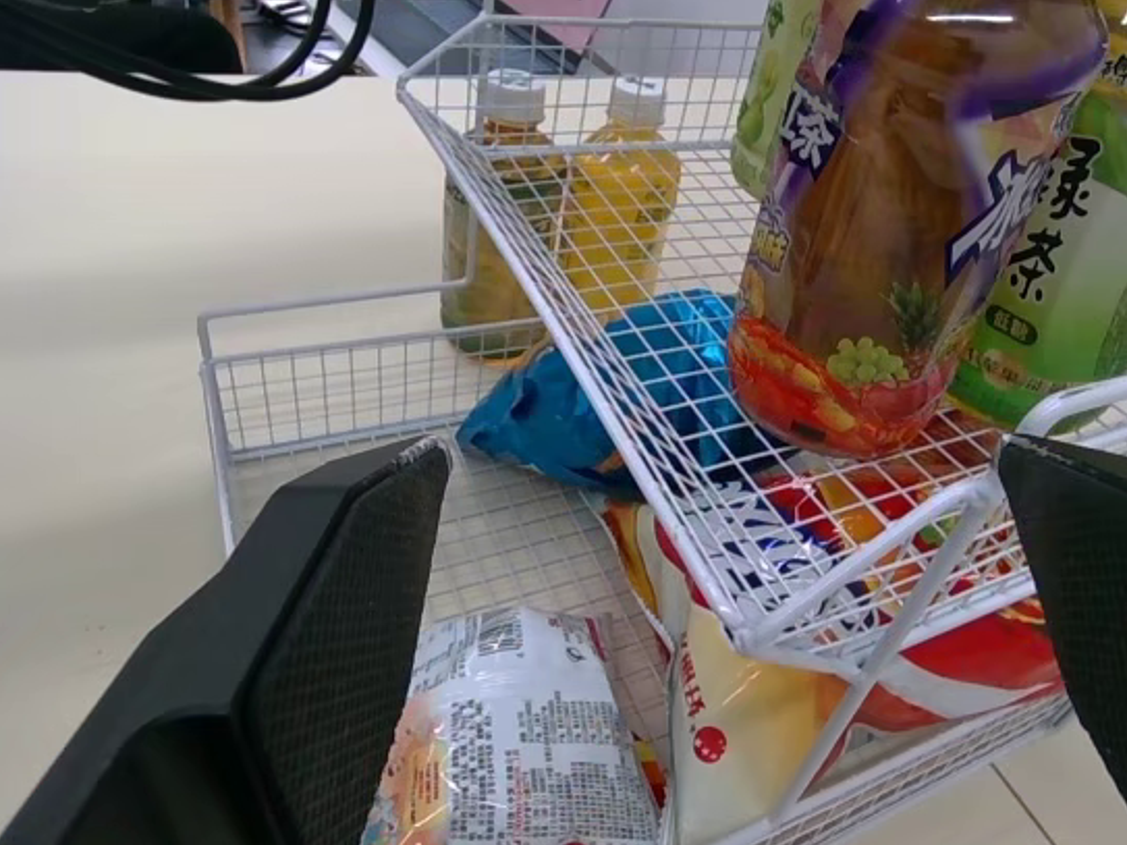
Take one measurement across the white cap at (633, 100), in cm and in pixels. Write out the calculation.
Real size ≈ 2.6 cm
Opposite edges: (611, 100), (665, 100)
Apparent size = 665 - 611 = 54 px
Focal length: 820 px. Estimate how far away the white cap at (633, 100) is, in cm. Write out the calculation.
Distance = focal length * real size / apparent size = 820 * 2.6 / 54 = 39.5 cm
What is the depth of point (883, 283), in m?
0.19
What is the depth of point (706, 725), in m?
0.24
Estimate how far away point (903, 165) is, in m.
0.17
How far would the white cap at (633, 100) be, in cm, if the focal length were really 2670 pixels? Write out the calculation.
Distance = focal length * real size / apparent size = 2670 * 2.6 / 54 = 128.6 cm
